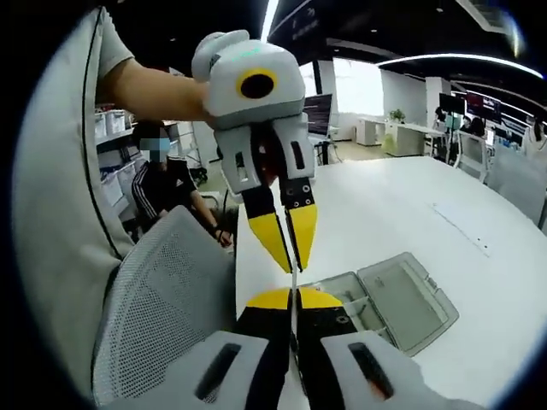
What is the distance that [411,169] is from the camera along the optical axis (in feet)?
2.385

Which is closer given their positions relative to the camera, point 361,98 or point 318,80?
point 318,80

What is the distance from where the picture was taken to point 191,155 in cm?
309.2

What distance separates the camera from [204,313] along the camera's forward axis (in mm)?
235

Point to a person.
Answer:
(167,188)

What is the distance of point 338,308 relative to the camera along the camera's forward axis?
0.080 metres

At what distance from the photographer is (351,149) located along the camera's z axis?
3.915 meters

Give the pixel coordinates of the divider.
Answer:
(294, 280)

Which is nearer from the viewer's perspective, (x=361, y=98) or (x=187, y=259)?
(x=187, y=259)

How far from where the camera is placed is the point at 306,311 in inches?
3.21

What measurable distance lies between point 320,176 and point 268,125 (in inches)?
23.49

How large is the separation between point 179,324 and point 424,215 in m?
0.614

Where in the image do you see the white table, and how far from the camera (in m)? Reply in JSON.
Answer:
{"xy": [410, 213], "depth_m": 0.429}

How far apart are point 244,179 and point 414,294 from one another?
0.305m

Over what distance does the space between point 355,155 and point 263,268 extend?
357.6cm

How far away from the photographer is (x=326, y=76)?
354.0 cm

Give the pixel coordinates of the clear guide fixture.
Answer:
(351, 296)

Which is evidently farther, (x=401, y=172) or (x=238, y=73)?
(x=401, y=172)

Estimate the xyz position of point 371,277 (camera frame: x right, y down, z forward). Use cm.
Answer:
(13.5, 11.2, 25.3)

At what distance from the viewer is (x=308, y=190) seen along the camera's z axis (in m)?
0.138

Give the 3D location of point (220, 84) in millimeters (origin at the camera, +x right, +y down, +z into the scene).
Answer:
(-44, -80, 92)
